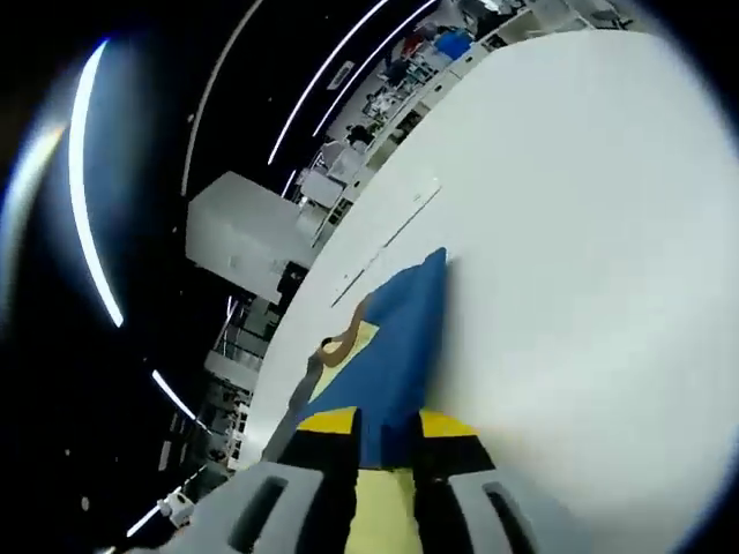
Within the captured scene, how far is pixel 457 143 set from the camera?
294mm

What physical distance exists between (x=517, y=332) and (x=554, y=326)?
2.1cm

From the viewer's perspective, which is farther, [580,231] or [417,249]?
[417,249]

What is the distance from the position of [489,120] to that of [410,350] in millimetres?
308

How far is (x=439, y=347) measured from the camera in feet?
0.512

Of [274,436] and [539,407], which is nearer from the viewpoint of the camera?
[539,407]

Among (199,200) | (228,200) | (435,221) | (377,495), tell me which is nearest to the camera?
(377,495)

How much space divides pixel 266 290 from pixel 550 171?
3.291m

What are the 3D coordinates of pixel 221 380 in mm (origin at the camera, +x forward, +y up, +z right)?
(4779, -2080, -3961)

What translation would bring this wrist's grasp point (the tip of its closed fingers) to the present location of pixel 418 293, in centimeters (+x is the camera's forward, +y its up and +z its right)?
(4.5, 5.7, 1.5)

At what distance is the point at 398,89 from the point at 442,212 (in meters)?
5.777

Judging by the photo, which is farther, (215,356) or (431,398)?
(215,356)

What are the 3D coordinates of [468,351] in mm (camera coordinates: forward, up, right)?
(133, -32, 50)

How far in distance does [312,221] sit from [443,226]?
246.9 centimetres

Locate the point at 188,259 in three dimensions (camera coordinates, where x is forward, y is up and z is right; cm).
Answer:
(275.1, 54.6, -287.5)

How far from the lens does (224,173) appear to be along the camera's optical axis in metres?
2.688

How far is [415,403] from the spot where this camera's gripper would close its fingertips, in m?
0.009

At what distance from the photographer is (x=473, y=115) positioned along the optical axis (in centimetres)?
29.2

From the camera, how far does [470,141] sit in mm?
260

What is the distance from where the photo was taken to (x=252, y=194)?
2.802 metres

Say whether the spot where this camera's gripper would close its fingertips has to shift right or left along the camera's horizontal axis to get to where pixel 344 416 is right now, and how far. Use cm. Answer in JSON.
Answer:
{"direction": "left", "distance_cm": 2.8}

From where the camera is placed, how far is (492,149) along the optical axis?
0.670 ft

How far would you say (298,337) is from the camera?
26.38 inches

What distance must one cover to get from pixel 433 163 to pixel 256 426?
101.9 cm

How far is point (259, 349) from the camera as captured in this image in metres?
5.659

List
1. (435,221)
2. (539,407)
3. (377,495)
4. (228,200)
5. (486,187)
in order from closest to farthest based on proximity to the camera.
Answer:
1. (539,407)
2. (377,495)
3. (486,187)
4. (435,221)
5. (228,200)

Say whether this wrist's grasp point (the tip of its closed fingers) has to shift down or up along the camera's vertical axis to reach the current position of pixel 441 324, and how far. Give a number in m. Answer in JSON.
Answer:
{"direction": "up", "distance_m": 0.035}
